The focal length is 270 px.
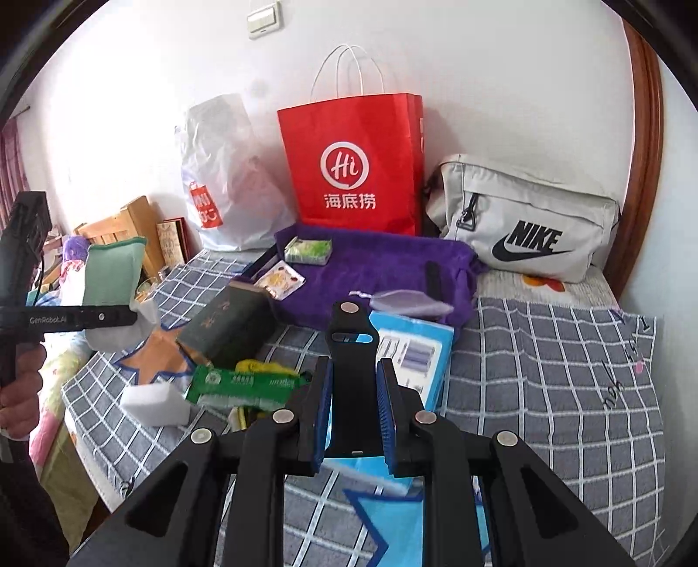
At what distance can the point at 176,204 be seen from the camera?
743mm

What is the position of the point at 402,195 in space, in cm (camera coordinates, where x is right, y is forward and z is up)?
(7.7, 41.0, 16.5)

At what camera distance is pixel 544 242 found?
0.339m

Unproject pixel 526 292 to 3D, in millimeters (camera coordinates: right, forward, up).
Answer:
(269, 360, 7)

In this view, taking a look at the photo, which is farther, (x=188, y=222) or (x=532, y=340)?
(x=188, y=222)

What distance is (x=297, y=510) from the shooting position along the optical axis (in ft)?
0.577

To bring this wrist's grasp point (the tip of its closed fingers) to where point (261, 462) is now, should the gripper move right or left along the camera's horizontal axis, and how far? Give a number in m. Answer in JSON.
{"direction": "left", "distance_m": 0.024}

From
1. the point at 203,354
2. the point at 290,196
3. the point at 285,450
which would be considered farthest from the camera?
the point at 290,196

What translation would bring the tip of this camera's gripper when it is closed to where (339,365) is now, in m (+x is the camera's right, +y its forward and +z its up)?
(-0.008, -0.015, 0.007)

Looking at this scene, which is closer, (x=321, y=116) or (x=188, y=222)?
(x=321, y=116)

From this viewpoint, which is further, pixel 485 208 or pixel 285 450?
pixel 485 208

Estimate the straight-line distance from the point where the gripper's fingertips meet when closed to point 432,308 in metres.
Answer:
0.158

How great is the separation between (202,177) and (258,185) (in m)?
0.110

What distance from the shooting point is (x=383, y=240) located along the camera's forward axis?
45.5 centimetres

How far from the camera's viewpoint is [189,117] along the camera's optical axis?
1.051 ft

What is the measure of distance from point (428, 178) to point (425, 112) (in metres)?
0.133

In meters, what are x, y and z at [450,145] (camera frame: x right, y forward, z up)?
(0.183, 0.429, 0.287)

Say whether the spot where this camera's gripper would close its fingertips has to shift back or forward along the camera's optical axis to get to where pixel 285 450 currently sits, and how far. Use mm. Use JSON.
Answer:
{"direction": "back", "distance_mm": 66}

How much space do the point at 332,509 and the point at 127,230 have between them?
1.141 meters

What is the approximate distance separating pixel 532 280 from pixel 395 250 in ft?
0.800

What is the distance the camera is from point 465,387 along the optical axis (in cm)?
25.8

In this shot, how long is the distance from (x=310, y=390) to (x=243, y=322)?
0.773 feet

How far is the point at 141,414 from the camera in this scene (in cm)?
21.7

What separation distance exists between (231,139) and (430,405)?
48.4 centimetres

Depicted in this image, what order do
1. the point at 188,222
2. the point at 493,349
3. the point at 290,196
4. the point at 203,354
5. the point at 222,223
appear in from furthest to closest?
the point at 188,222 > the point at 290,196 > the point at 222,223 > the point at 493,349 > the point at 203,354

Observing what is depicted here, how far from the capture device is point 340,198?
1.473ft

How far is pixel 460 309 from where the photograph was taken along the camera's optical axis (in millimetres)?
300
